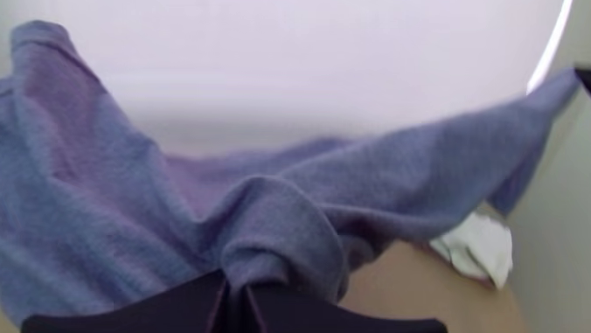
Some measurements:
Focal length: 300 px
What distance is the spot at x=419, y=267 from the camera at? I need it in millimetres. Looks like 586mm.
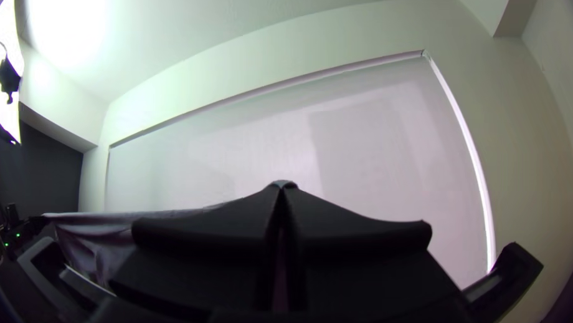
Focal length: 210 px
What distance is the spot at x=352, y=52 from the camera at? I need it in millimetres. Looks like 774mm.
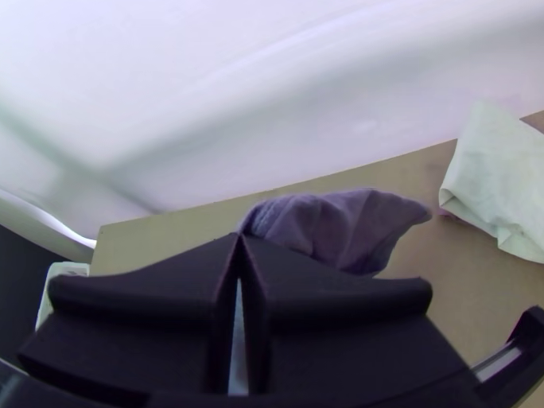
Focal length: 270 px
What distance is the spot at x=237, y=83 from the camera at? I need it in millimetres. Looks like 404mm.
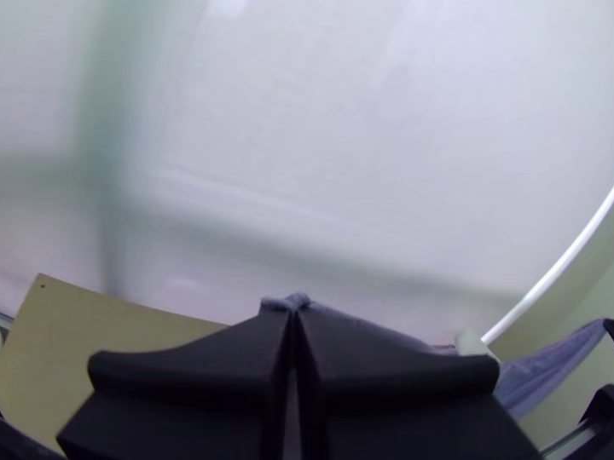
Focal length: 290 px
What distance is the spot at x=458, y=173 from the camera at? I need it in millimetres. Looks like 479mm.
